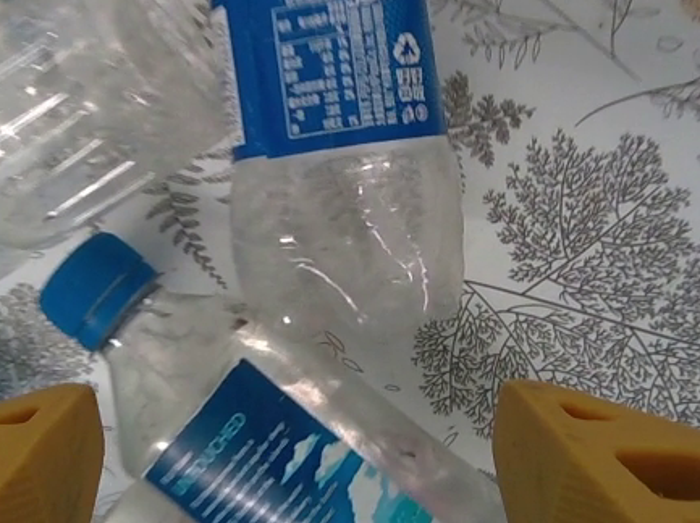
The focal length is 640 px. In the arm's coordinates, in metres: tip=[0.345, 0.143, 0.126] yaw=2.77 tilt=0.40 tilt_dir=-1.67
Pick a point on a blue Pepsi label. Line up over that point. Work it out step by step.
Blue Pepsi label: at (327, 47)
Spot straight below the gripper: (323, 311)
Error right in the picture ≈ 0.001 m
Error up in the picture ≈ 0.061 m
Picture right, in the arm's axes = (cos(yaw), sin(yaw)) = (cos(2.77), sin(2.77)) = (-0.932, 0.363)
Picture up, in the arm's axes = (-sin(yaw), cos(yaw)) = (-0.363, -0.932)
Move = error right * picture right + error up * picture up = 0.001 * (-0.932, 0.363) + 0.061 * (-0.363, -0.932) = (-0.023, -0.056) m
Target = tip + move = (0.345, 0.143) + (-0.023, -0.056) = (0.322, 0.087) m
Distance to move = sqrt((-0.023)^2 + (-0.056)^2) = 0.061 m
Lined up before the move (within 0.02 m)? 0.061 >= 0.02, so no
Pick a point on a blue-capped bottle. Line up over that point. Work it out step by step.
Blue-capped bottle: at (348, 228)
Spot straight below the gripper: (323, 311)
Error right in the picture ≈ 0.006 m
Error up in the picture ≈ 0.020 m
Picture right, in the arm's axes = (cos(yaw), sin(yaw)) = (cos(2.77), sin(2.77)) = (-0.932, 0.363)
Picture up, in the arm's axes = (-sin(yaw), cos(yaw)) = (-0.363, -0.932)
Move = error right * picture right + error up * picture up = 0.006 * (-0.932, 0.363) + 0.020 * (-0.363, -0.932) = (-0.013, -0.016) m
Target = tip + move = (0.345, 0.143) + (-0.013, -0.016) = (0.332, 0.127) m
Distance to move = sqrt((-0.013)^2 + (-0.016)^2) = 0.021 m
Lined up before the move (within 0.02 m)? 0.021 >= 0.02, so no
